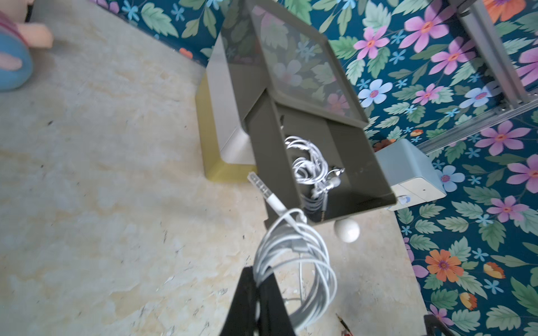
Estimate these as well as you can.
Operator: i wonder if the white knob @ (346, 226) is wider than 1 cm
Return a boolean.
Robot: True
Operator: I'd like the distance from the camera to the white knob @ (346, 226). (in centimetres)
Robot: 22.1 cm
